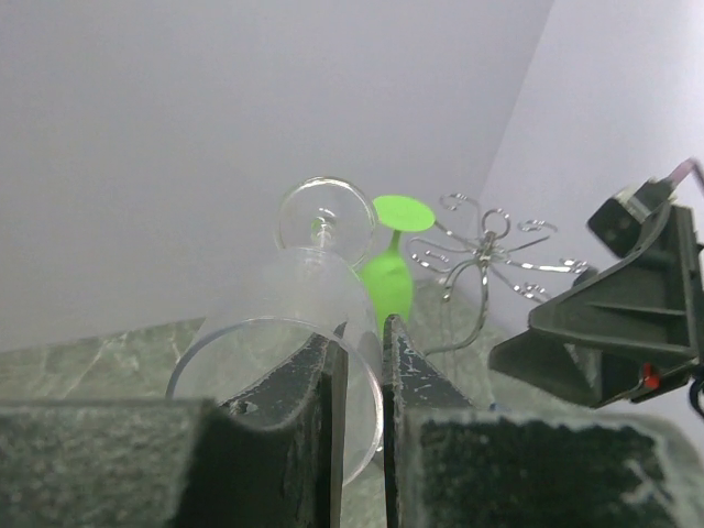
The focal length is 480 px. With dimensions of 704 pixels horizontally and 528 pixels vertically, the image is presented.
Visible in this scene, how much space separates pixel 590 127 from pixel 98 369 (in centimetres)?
88.4

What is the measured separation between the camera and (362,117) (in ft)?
2.568

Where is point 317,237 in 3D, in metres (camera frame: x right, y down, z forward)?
(-0.022, -0.018, 0.320)

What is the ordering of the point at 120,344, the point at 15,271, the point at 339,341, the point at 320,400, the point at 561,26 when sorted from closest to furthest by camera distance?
the point at 320,400
the point at 339,341
the point at 15,271
the point at 120,344
the point at 561,26

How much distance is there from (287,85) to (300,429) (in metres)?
0.688

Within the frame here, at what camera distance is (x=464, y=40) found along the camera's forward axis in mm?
805

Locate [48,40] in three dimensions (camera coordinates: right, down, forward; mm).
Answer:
(-322, -239, 531)

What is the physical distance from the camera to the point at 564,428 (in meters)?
0.032

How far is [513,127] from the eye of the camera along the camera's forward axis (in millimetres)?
958

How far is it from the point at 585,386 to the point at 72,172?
2.031ft

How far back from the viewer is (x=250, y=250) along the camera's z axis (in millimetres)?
808

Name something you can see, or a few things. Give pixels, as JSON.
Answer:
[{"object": "bowl", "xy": [292, 319]}]

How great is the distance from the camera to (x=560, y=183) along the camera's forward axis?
34.75 inches

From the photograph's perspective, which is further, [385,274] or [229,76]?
[229,76]

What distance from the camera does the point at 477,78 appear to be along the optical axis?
86.5 cm

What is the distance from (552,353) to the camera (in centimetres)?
29.2

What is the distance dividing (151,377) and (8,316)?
19.7cm

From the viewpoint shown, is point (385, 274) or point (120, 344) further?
point (120, 344)
